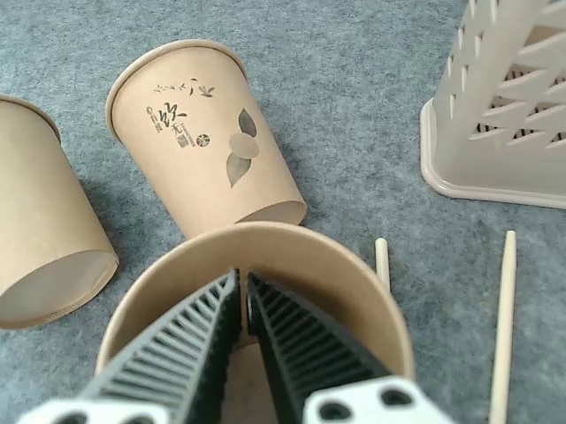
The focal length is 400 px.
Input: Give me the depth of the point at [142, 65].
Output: I'd estimate 17.6 centimeters.
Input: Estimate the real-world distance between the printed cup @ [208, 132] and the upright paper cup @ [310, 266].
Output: Just about 7.6 centimeters.
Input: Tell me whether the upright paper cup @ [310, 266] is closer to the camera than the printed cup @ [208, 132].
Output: Yes.
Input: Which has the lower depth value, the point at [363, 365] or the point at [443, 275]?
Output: The point at [363, 365], by the look of it.
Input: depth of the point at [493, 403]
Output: 16.7 centimeters.
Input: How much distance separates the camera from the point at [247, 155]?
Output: Looks like 16.4 centimeters.
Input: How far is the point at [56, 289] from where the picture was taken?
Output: It's roughly 17.6 centimeters from the lens.
